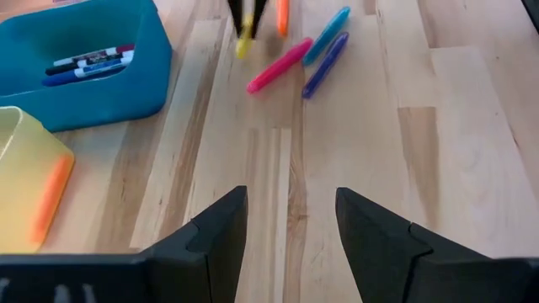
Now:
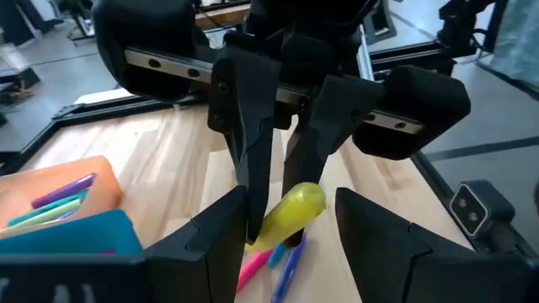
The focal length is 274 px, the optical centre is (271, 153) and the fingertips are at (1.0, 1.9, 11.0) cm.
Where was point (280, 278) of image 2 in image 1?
[316, 70]
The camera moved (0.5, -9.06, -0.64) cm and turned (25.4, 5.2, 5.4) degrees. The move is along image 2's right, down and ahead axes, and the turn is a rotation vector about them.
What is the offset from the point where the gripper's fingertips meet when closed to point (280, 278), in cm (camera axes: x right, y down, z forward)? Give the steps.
Same point in image 1: (316, 70)
Lens distortion: small
Corrected for the turn = (316, 70) rotated by (-25.4, -5.2, -5.4) degrees = (287, 192)
Shift in y = 192 - 278 = -86 px
Pixels from centre = 192 - 153 = 39 px
Depth = (focal length · move down - pixels from centre · move ahead) / shift = (274 · (-9.06) - 39 · (-0.64)) / (-86) = (-2482.44 - (-24.96)) / (-86) = -2457.48 / (-86) = 28.6 cm
Right of the camera = (x - centre x) · depth / focal length = (280 - 271) · 28.6 / 274 = 0.9 cm
Down from the camera = (y - centre y) · depth / focal length = (278 - 153) · 28.6 / 274 = 13.0 cm
From the fingertips = (right, down, depth) - fingertips = (0.9, 13.0, 28.6) - (1.0, 1.9, 11.0) = (-0.1, 11.1, 17.6) cm
Between the fingers? no
